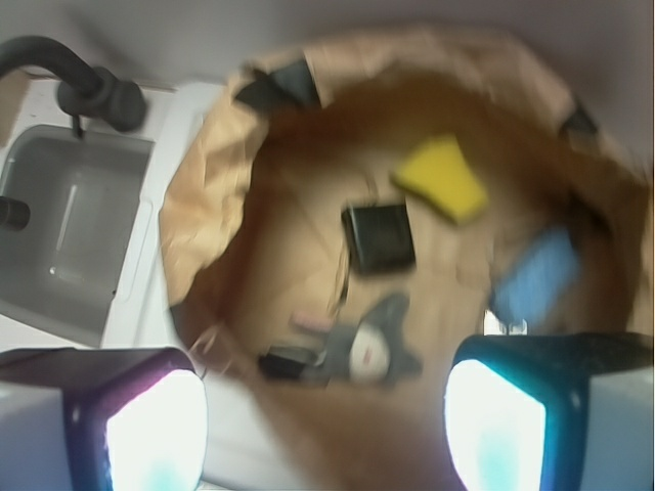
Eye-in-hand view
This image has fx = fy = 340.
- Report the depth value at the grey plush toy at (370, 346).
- 21.6 cm
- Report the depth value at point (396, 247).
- 22.3 cm
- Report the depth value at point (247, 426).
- 24.1 cm
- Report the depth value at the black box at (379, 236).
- 22.2 cm
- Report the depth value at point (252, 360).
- 24.4 cm
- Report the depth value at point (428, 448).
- 22.8 cm
